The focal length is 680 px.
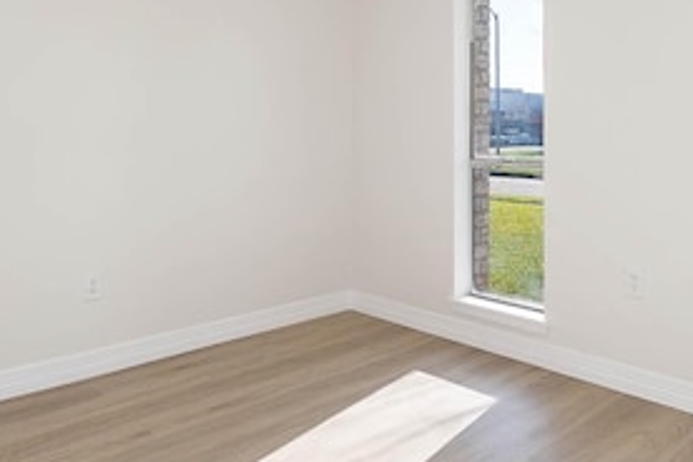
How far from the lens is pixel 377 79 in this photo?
15.1 ft

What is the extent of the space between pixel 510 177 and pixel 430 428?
1.67 meters

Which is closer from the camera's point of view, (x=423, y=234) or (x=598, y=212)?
(x=598, y=212)

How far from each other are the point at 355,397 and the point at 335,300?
1537 millimetres

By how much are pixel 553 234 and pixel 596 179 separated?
0.40 meters

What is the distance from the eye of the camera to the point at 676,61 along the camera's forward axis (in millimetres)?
2994

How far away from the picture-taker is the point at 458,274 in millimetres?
4277

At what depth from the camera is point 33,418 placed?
328 centimetres

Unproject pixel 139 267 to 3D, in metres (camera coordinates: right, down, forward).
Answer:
(-1.12, 0.17, 3.90)

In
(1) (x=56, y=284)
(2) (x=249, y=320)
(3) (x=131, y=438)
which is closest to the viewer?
(3) (x=131, y=438)

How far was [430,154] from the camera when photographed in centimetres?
430

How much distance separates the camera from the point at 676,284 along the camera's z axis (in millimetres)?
3152

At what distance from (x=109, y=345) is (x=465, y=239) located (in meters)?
2.12

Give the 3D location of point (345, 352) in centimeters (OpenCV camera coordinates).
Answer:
(1, 67, 404)

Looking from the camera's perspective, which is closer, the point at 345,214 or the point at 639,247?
the point at 639,247

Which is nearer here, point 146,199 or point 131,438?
point 131,438

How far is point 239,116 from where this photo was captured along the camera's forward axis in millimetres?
4233

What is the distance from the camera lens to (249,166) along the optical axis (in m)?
4.33

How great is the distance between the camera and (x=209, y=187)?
164 inches

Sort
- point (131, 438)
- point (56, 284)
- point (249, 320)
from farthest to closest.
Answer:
point (249, 320) → point (56, 284) → point (131, 438)

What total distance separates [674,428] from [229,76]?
3.00 meters

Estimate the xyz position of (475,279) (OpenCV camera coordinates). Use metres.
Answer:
(0.83, 0.29, 4.34)

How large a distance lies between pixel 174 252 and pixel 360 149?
1498 millimetres
